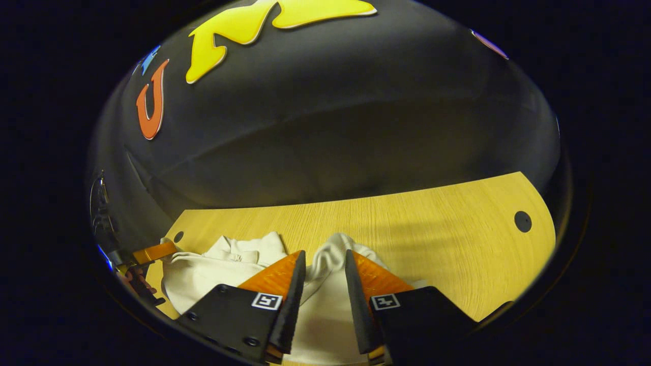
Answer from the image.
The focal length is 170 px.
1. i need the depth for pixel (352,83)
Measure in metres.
0.170 m
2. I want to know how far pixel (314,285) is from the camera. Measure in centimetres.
15.6 cm
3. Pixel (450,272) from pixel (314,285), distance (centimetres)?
17.1 cm
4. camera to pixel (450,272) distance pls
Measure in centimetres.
13.1 cm
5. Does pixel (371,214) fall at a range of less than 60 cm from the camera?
Yes
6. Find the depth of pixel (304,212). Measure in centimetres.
30.4 cm
